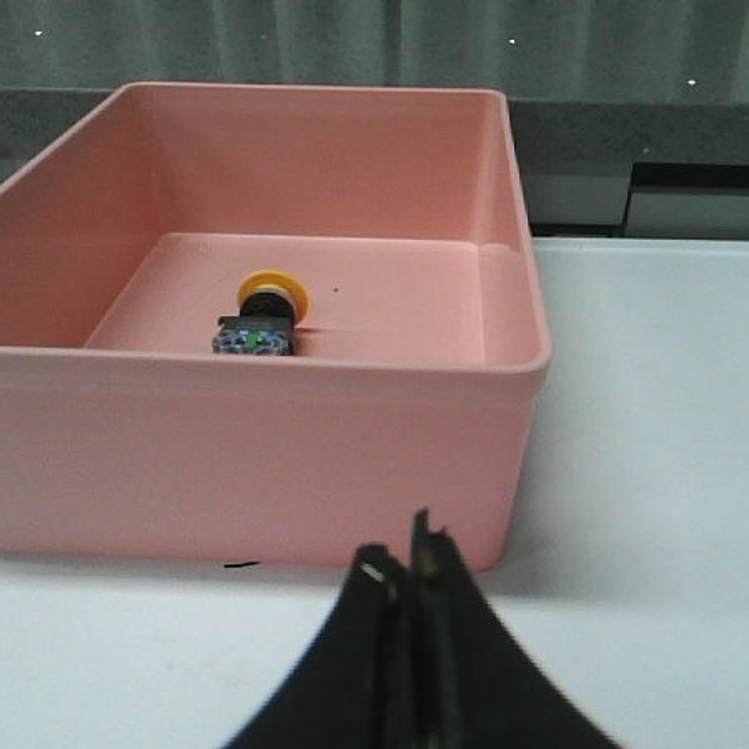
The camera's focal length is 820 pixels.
the button located at (262, 318) fingertip range ... 31.2 cm
